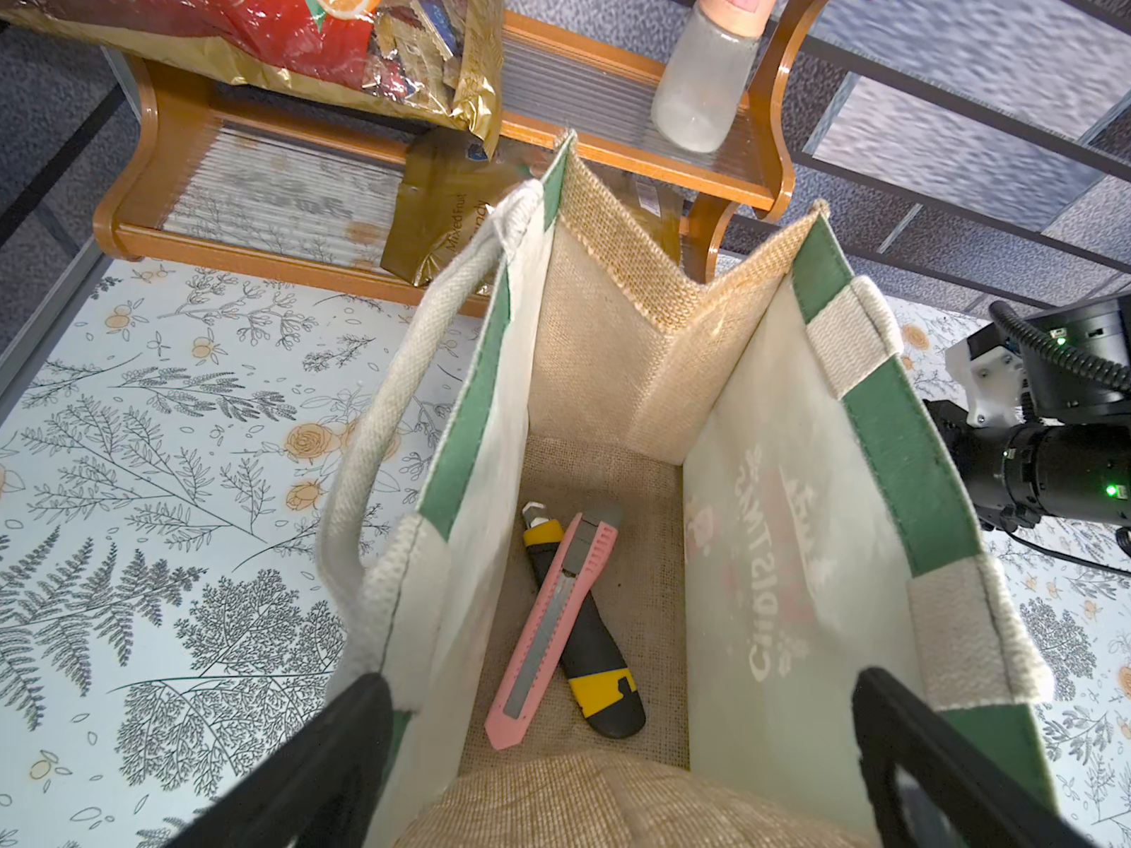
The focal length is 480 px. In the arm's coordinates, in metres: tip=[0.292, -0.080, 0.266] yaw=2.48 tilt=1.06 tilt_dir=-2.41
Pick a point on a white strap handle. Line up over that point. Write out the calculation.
White strap handle: at (498, 237)
Spot straight below the gripper: (504, 723)
Offset right in the image ≈ -0.039 m
Offset up in the image ≈ 0.127 m
Image right, in the arm's axes = (cos(yaw), sin(yaw)) = (cos(2.48), sin(2.48)) = (-0.789, 0.614)
Image up, in the arm's axes = (-sin(yaw), cos(yaw)) = (-0.614, -0.789)
Move = offset right × image right + offset up × image up = -0.039 × (-0.789, 0.614) + 0.127 × (-0.614, -0.789) = (-0.047, -0.124) m
Target = tip + move = (0.292, -0.080) + (-0.047, -0.124) = (0.245, -0.204) m
Distance to move = √((-0.047)² + (-0.124)²) = 0.133 m
Lined up before the move (within 0.02 m)? 0.133 ≥ 0.02, so no
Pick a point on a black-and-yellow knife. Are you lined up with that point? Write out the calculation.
Black-and-yellow knife: at (602, 681)
Spot straight below the gripper: (504, 723)
Offset right in the image ≈ 0.058 m
Offset up in the image ≈ 0.022 m
Image right, in the arm's axes = (cos(yaw), sin(yaw)) = (cos(2.48), sin(2.48)) = (-0.789, 0.614)
Image up, in the arm's axes = (-sin(yaw), cos(yaw)) = (-0.614, -0.789)
Move = offset right × image right + offset up × image up = 0.058 × (-0.789, 0.614) + 0.022 × (-0.614, -0.789) = (-0.059, 0.018) m
Target = tip + move = (0.292, -0.080) + (-0.059, 0.018) = (0.233, -0.062) m
Distance to move = √((-0.059)² + 0.018²) = 0.062 m
Lined up (within 0.02 m)? 0.062 ≥ 0.02, so no
